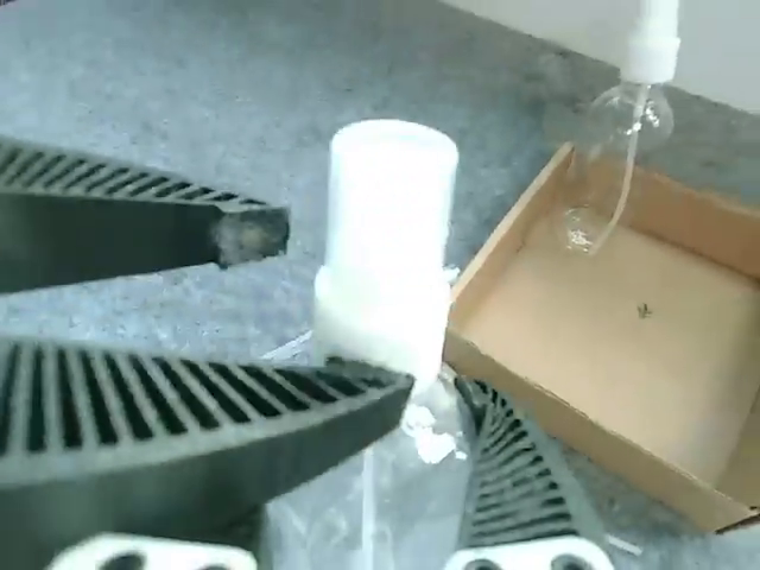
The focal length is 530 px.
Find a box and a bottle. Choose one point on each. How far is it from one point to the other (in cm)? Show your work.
Box: pixel (626, 344), depth ≈ 28.2 cm
Bottle: pixel (629, 119), depth ≈ 25.3 cm
Offset in the image plane ≈ 11.0 cm
Depth offset = 28.2 - 25.3 = 2.9 cm
Straight-line distance = √(offset in the image plane² + depth offset²) = √(11.0² + 2.9²) = 11.4 cm
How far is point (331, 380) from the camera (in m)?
0.093
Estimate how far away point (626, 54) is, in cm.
23.8
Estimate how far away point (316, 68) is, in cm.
43.6
